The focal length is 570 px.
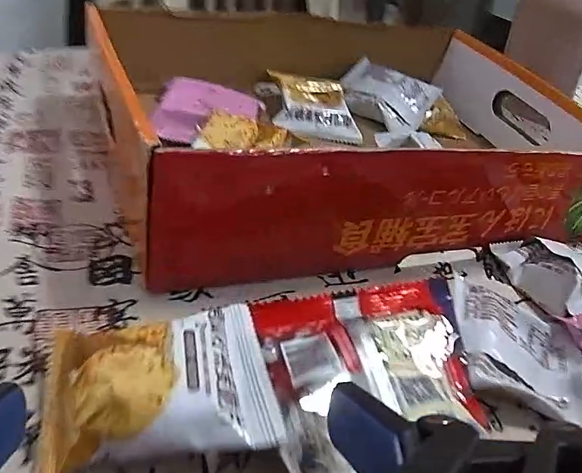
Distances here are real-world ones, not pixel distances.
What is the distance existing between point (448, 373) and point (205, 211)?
4.28 inches

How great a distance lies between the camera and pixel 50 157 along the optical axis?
30.5cm

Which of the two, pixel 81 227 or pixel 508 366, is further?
pixel 81 227

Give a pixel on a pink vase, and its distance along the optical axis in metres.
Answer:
(560,7), 0.460 metres

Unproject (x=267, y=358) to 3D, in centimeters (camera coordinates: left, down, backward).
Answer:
(0.7, 4.0, -18.4)

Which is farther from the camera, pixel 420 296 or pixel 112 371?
pixel 420 296

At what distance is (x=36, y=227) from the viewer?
0.252 meters

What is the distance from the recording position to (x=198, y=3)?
1.109 metres

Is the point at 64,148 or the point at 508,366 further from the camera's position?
the point at 64,148

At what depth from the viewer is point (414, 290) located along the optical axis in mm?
223

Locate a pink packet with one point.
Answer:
(200, 105)

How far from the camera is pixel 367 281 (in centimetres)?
27.1

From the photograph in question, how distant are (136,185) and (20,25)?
1.586 m

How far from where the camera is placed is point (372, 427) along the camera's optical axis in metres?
0.117

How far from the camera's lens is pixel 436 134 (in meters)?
0.436

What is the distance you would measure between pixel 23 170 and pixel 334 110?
8.43 inches

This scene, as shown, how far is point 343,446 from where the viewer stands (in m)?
0.130

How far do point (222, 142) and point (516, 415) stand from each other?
0.195m

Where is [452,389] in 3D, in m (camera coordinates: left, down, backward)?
(-0.057, 0.052, -0.186)

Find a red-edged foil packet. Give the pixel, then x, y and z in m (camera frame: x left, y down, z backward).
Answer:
(378, 355), at (-0.031, 0.040, -0.190)
